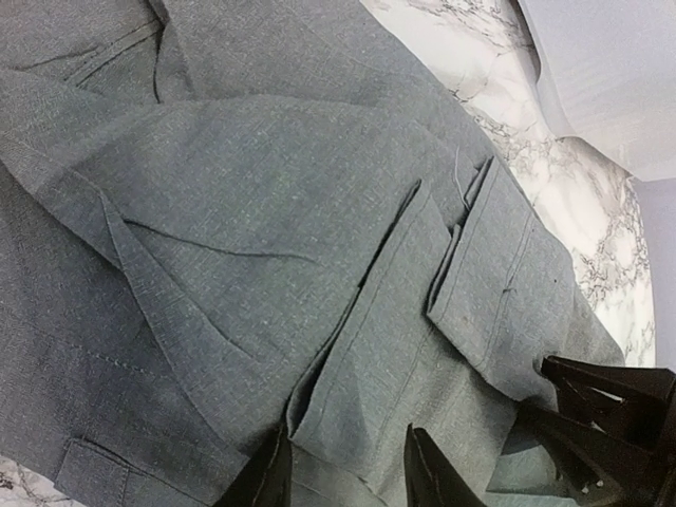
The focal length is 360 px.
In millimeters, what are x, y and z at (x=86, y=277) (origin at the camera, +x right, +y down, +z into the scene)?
(-84, 5, 95)

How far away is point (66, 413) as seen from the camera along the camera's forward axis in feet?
0.300

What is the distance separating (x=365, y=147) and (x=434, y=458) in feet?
0.323

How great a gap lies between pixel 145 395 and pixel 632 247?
0.537m

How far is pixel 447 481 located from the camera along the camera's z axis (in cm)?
6.3

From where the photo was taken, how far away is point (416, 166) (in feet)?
0.446

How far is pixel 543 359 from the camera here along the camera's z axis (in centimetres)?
18.3

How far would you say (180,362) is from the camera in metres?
0.091

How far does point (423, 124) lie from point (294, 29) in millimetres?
76

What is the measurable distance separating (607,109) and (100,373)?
1.161 feet

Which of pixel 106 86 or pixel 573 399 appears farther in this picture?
pixel 573 399

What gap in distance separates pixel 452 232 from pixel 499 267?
0.119 feet

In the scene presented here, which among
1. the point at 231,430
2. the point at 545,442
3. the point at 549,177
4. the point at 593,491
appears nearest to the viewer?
the point at 231,430

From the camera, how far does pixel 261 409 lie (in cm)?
9.2

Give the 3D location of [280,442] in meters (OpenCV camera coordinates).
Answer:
(-0.017, 0.047, 0.084)

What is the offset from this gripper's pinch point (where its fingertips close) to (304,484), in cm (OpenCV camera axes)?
(-1.5, 2.7, 1.7)

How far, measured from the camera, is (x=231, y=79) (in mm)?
123

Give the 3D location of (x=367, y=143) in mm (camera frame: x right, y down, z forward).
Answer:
(8, -41, 120)

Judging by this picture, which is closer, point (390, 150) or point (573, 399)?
point (390, 150)

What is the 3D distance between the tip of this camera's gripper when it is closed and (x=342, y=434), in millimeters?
14

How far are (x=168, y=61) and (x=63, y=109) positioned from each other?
1.69 inches

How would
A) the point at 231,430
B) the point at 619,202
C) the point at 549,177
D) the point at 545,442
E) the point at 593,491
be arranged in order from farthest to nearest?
the point at 619,202 > the point at 549,177 > the point at 545,442 > the point at 593,491 > the point at 231,430

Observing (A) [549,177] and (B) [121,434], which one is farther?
(A) [549,177]

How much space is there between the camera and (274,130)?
10.9 cm

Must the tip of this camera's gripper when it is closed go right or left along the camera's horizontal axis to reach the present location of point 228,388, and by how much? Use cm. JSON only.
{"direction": "left", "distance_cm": 3.3}

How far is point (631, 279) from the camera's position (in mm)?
362

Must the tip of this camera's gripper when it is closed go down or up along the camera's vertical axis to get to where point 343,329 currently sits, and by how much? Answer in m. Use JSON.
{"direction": "up", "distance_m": 0.032}
